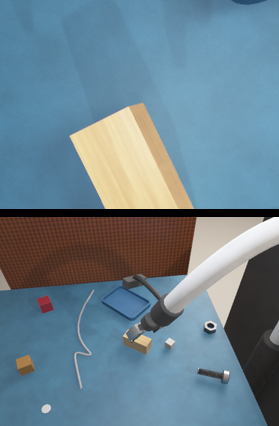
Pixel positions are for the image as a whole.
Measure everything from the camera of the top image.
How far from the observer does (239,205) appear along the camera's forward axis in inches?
7.67

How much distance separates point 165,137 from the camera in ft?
0.659

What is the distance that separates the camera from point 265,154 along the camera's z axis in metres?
0.191

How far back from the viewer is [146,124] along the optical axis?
18.2 cm

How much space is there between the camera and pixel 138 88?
202 mm

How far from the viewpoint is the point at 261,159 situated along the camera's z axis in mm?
192

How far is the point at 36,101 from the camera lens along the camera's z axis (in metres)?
0.214

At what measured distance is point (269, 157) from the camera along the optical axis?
0.626 ft

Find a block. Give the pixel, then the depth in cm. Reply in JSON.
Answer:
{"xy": [141, 192], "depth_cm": 16.0}
